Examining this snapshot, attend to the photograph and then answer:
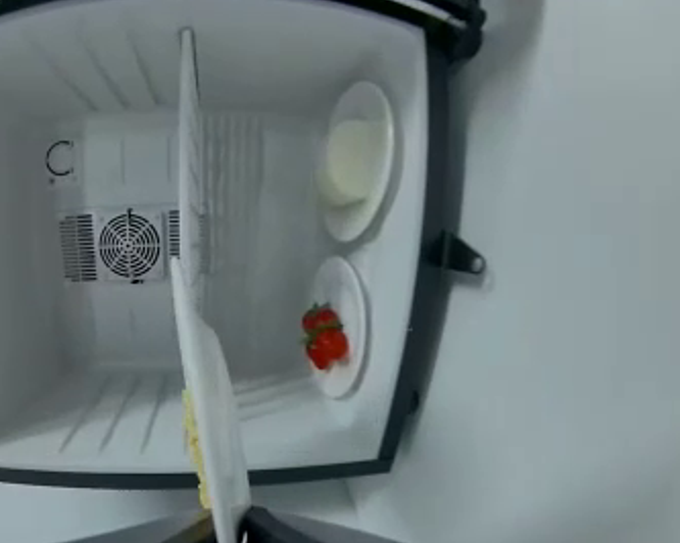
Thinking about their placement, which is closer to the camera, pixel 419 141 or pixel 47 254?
pixel 419 141

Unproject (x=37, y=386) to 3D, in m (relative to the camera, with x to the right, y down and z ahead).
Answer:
(-0.363, 0.120, 0.238)

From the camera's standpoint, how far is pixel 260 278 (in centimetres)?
41.6

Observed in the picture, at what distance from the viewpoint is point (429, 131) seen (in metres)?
0.25

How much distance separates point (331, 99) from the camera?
1.183 ft

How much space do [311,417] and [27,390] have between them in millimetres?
346

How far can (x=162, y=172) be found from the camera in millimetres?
352

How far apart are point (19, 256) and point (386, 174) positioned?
41.0cm

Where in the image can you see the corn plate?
(205,354)

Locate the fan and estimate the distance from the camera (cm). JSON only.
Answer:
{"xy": [131, 245], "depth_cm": 33.4}

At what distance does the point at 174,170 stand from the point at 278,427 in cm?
33.7

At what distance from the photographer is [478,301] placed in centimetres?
25.9

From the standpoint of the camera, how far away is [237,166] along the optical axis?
392 mm

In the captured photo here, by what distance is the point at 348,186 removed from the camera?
291 mm

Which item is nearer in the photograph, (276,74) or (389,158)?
(389,158)

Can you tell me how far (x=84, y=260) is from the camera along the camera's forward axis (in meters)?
0.32

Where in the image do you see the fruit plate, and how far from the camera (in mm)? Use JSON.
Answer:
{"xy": [327, 333], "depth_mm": 318}

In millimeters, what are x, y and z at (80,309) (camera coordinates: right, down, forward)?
(-343, 32, 319)

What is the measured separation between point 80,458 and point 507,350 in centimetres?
36.5

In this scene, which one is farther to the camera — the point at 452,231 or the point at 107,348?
the point at 107,348
